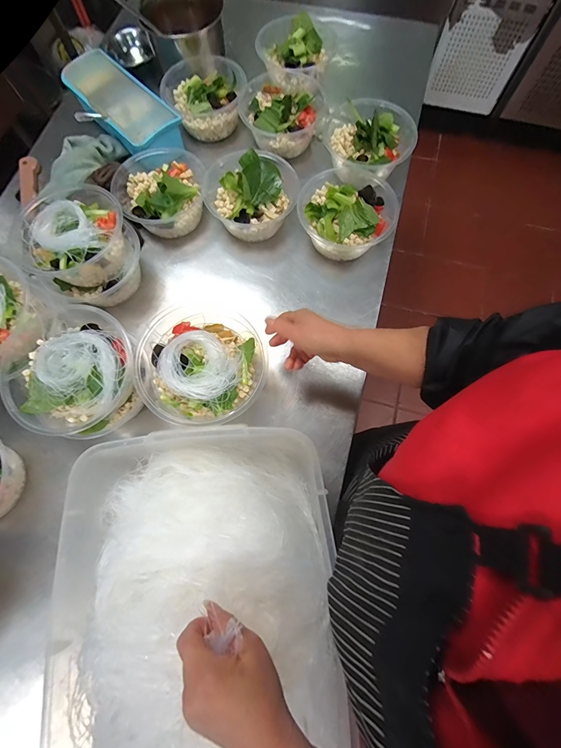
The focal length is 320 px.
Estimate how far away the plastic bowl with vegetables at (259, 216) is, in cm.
59.6
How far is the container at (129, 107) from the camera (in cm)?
65.9
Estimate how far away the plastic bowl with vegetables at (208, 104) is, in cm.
68.3
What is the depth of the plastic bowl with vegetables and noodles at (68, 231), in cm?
51.1
